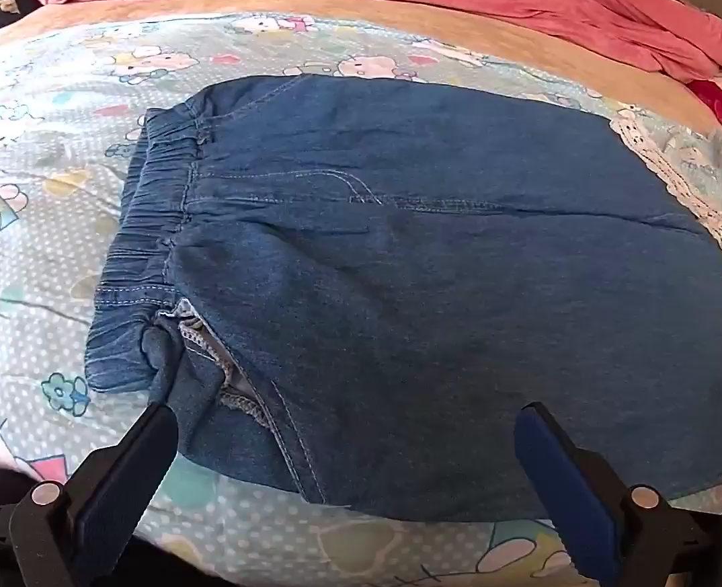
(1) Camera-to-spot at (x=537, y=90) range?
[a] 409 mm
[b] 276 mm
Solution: [a]
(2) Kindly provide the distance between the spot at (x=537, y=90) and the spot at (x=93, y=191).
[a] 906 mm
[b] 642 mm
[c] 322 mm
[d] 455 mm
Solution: [d]
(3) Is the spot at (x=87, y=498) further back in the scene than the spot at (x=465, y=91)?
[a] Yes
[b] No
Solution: [b]
